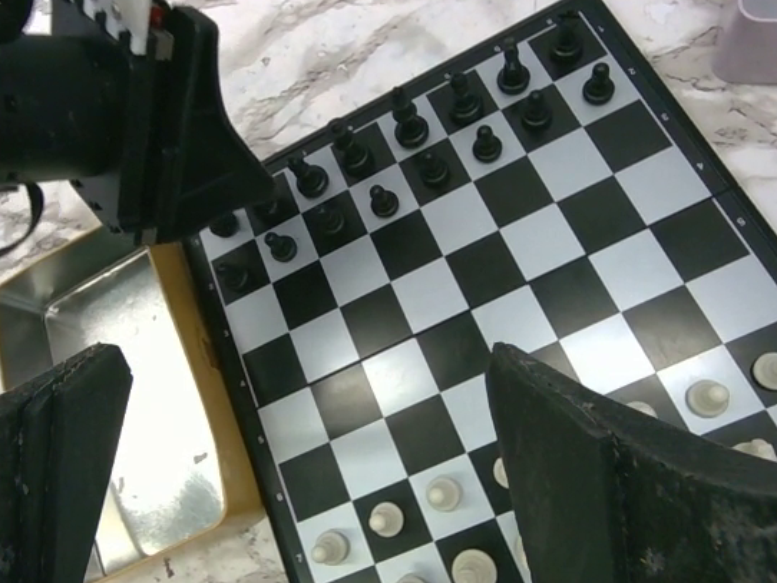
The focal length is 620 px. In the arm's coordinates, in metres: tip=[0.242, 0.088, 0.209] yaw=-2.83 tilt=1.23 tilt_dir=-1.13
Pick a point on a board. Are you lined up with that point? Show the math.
Board: pixel (589, 251)
Spot straight below the gripper: (439, 428)
Error right in the image ≈ 0.080 m
Error up in the image ≈ 0.083 m
Image right, in the arm's axes = (cos(yaw), sin(yaw)) = (cos(-2.83), sin(-2.83)) = (-0.952, -0.307)
Image up, in the arm's axes = (-sin(yaw), cos(yaw)) = (0.307, -0.952)
Move = error right × image right + error up × image up = 0.080 × (-0.952, -0.307) + 0.083 × (0.307, -0.952) = (-0.051, -0.104) m
New position = tip + move = (0.242, 0.088) + (-0.051, -0.104) = (0.191, -0.016) m
Distance to move = √((-0.051)² + (-0.104)²) = 0.116 m
Lined up (within 0.02 m)? 0.116 ≥ 0.02, so no
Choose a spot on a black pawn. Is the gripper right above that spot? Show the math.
Black pawn: pixel (598, 86)
Spot straight below the gripper: (439, 428)
Error right in the image ≈ 0.096 m
Error up in the image ≈ 0.169 m
Image right, in the arm's axes = (cos(yaw), sin(yaw)) = (cos(-2.83), sin(-2.83)) = (-0.952, -0.307)
Image up, in the arm's axes = (-sin(yaw), cos(yaw)) = (0.307, -0.952)
Move = error right × image right + error up × image up = 0.096 × (-0.952, -0.307) + 0.169 × (0.307, -0.952) = (-0.040, -0.190) m
New position = tip + move = (0.242, 0.088) + (-0.040, -0.190) = (0.202, -0.102) m
Distance to move = √((-0.040)² + (-0.190)²) = 0.194 m
Lined up (within 0.02 m)? 0.194 ≥ 0.02, so no
